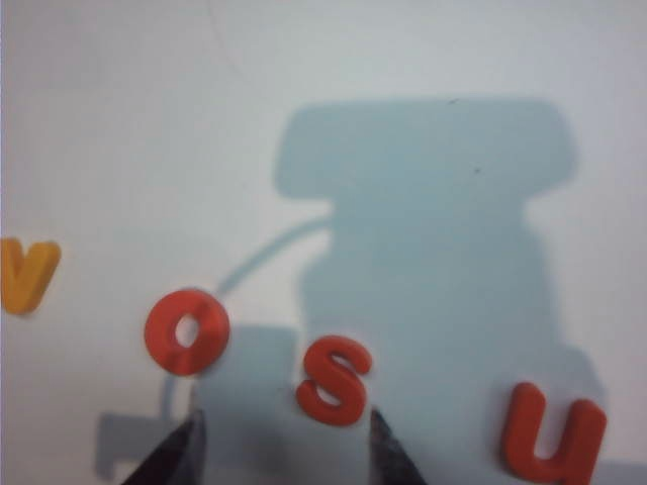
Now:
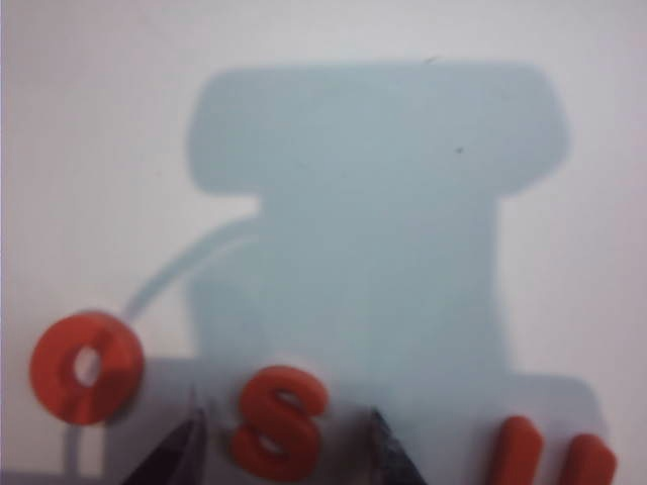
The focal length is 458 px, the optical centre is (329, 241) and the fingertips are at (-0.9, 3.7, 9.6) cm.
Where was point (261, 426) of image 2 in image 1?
[320, 381]
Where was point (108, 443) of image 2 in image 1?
[197, 391]
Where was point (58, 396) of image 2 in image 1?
[164, 352]
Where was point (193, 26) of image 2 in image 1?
[275, 72]
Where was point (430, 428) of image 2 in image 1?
[454, 390]
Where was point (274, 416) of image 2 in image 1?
[331, 373]
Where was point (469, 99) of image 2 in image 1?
[486, 129]
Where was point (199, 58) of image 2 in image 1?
[280, 96]
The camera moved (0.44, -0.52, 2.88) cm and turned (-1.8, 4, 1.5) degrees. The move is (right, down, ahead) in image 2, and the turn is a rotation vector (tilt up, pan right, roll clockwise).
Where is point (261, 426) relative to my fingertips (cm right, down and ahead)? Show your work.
Match in image 1: (320, 381)
Lens distortion: small
Without the rotation = (320, 381) rotated by (1.8, -4, -1.5) degrees = (292, 366)
Shift in y = 366 - 426 = -60 px
Pixels from centre = 366 - 241 = 125 px
Depth = (focal length * move down - pixels from centre * move ahead) / shift = (458 * (-0.52) - 125 * 2.88) / (-60) = (-238.16 - 360) / (-60) = -598.16 / (-60) = 10.0 cm
Right of the camera = (x - centre x) * depth / focal length = (261 - 329) * 10.0 / 458 = -1.5 cm
Down from the camera = (y - centre y) * depth / focal length = (426 - 241) * 10.0 / 458 = 4.0 cm
Offset = (right, down, depth) - fingertips = (-1.5, 4.0, 10.0) - (-0.9, 3.7, 9.6) = (-0.6, 0.3, 0.4) cm
Between the fingers? yes
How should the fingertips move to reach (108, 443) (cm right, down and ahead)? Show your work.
Match in image 1: (197, 391)
Lens distortion: small
Without the rotation = (197, 391) rotated by (1.8, -4, -1.5) degrees = (167, 382)
Shift in y = 382 - 443 = -61 px
Pixels from centre = 382 - 241 = 141 px
Depth = (focal length * move down - pixels from centre * move ahead) / shift = (458 * (-0.52) - 141 * 2.88) / (-61) = (-238.16 - 406.08) / (-61) = -644.24 / (-61) = 10.6 cm
Right of the camera = (x - centre x) * depth / focal length = (108 - 329) * 10.6 / 458 = -5.1 cm
Down from the camera = (y - centre y) * depth / focal length = (443 - 241) * 10.6 / 458 = 4.7 cm
Offset = (right, down, depth) - fingertips = (-5.1, 4.7, 10.6) - (-0.9, 3.7, 9.6) = (-4.2, 1.0, 1.0) cm
Between the fingers? maybe
